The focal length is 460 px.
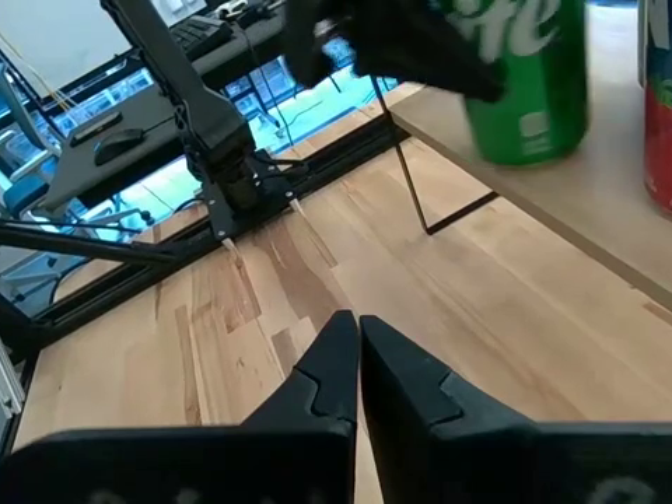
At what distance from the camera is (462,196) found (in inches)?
20.21

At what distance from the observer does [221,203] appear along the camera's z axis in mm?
678

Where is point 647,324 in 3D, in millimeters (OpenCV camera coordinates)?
(221, 51, 325)

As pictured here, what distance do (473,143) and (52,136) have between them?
310.9cm

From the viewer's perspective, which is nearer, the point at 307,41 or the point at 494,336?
the point at 307,41

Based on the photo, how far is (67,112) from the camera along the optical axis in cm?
277.9

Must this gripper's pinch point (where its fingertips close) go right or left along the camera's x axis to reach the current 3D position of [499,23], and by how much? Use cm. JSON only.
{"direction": "right", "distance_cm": 6.7}

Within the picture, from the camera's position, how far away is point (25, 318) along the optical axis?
23.77 inches

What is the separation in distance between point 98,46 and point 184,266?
2673 mm

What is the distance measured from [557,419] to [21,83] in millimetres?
3276

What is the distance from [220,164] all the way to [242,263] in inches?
5.17

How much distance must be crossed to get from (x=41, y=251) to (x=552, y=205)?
0.588m

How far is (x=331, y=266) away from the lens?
1.676 feet

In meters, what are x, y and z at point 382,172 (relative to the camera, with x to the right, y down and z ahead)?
(0.063, -0.107, 0.617)

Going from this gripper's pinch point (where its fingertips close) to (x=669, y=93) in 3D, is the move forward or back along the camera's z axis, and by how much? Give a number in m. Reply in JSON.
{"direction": "forward", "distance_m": 0.057}

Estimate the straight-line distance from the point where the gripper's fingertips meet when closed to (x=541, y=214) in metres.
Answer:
0.168

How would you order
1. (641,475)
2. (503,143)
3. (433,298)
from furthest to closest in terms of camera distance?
(433,298) > (503,143) > (641,475)

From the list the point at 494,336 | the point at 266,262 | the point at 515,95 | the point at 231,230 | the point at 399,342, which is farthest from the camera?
the point at 231,230

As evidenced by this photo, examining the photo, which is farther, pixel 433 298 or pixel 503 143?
pixel 433 298

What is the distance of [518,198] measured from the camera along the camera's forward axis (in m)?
0.256

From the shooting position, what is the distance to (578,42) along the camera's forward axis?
22.3 cm

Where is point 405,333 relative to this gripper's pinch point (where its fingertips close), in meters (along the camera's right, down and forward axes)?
(0.053, 0.054, 0.293)

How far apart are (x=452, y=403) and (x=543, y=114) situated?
0.720 ft

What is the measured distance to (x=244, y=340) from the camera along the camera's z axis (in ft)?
1.559

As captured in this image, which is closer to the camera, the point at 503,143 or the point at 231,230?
the point at 503,143

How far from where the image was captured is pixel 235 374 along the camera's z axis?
44.5cm

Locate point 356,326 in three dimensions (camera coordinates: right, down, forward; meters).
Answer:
(0.004, 0.016, 0.095)
